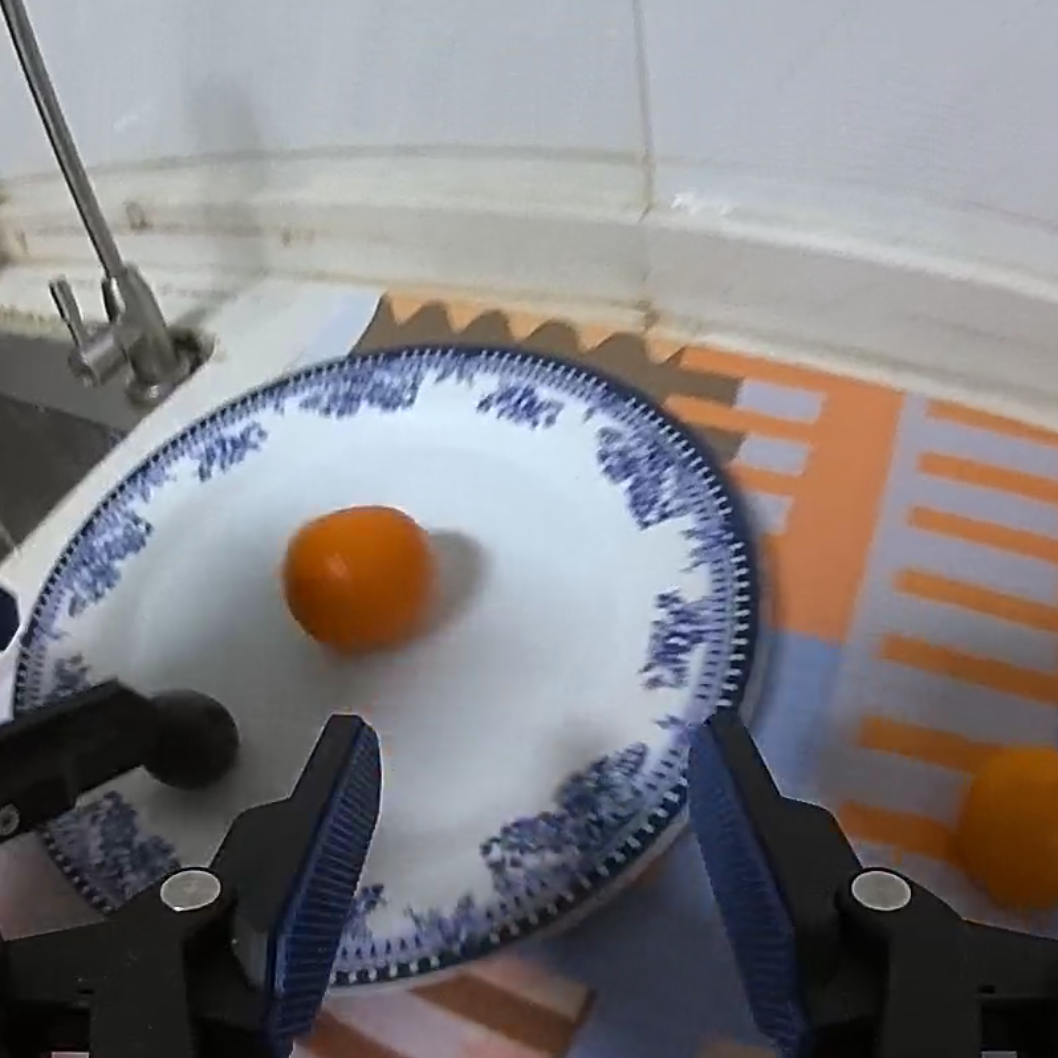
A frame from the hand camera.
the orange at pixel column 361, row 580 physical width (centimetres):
4.0
